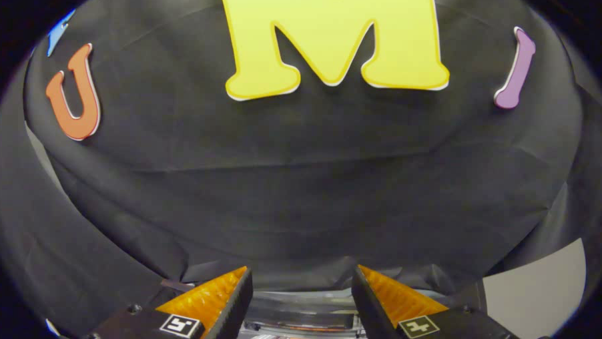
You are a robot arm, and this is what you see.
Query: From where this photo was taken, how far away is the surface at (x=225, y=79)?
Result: 31.0 cm
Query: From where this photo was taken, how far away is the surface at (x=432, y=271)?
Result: 74.1 cm
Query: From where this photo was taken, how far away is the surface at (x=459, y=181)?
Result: 45.1 cm
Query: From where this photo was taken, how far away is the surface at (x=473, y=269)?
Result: 62.3 cm
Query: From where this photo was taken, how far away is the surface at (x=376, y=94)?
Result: 32.1 cm
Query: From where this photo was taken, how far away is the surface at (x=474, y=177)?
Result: 43.9 cm
